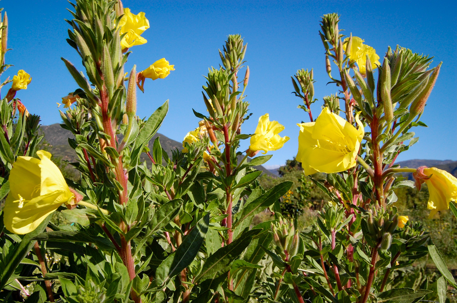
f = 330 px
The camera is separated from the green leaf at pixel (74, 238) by 27.2 cm.
